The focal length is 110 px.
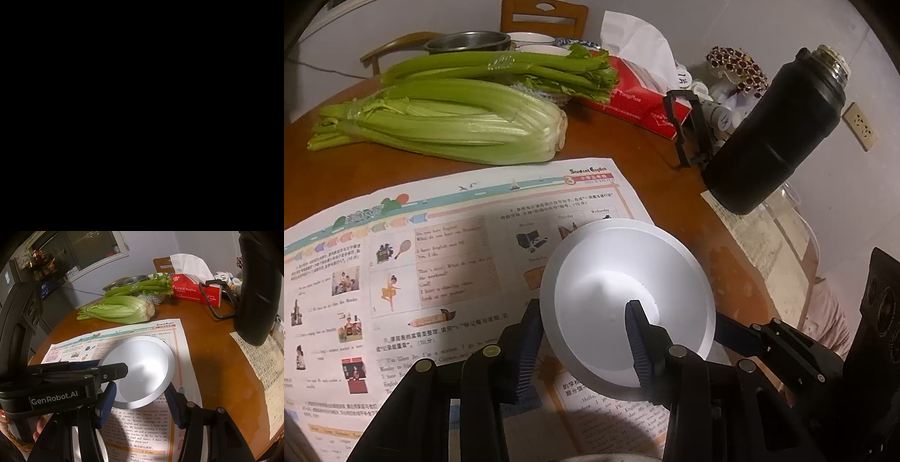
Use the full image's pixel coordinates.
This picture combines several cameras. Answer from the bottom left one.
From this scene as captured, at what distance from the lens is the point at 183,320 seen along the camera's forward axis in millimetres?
247

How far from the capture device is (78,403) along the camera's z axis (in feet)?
0.187

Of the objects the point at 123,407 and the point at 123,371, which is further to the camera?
the point at 123,371

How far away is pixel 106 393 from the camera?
0.093m

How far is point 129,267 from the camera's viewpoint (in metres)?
0.953

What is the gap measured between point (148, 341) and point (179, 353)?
0.069m

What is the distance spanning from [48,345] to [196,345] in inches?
24.89

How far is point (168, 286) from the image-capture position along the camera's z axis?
220 millimetres

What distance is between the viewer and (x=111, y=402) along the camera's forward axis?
0.094 meters

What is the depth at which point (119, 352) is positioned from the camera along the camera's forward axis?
6.75 inches

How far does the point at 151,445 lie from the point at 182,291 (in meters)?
0.380

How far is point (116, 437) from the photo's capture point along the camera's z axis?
125 millimetres

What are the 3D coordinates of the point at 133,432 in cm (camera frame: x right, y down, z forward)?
(-1.0, 10.8, 12.6)

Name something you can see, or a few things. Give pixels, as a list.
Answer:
- handwritten sheet (261, 362)

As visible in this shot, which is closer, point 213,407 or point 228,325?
point 213,407

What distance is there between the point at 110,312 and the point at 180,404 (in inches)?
11.50

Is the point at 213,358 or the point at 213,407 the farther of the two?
the point at 213,358

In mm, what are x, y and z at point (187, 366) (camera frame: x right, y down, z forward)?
(78, 18, 171)
